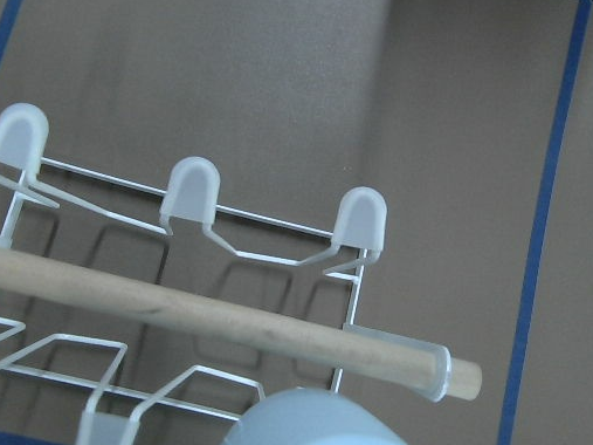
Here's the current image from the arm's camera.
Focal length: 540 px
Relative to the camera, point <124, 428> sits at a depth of 7.6 in.
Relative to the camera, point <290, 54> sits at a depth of 15.3 in.
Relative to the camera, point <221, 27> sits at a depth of 15.2 in.
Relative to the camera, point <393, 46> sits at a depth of 15.8 in.
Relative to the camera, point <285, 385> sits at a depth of 13.9 in.
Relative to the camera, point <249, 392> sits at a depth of 13.8 in.
